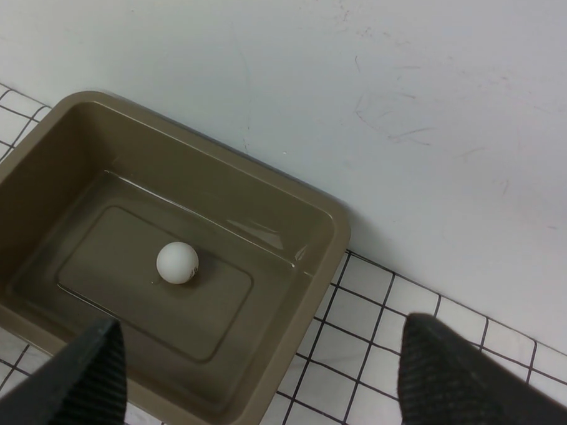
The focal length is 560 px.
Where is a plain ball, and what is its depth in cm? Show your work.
Location: (178, 260)
Edge pixels: (156, 262), (198, 262)
Span in pixels = 198 - 156 = 42 px
Actual span ≈ 4.1 cm
Distance = focal length × actual span / span in pixels = 560 × 4.1 / 42 = 54.7 cm
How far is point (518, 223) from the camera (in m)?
0.43
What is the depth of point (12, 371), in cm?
51.9
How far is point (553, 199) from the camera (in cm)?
39.7
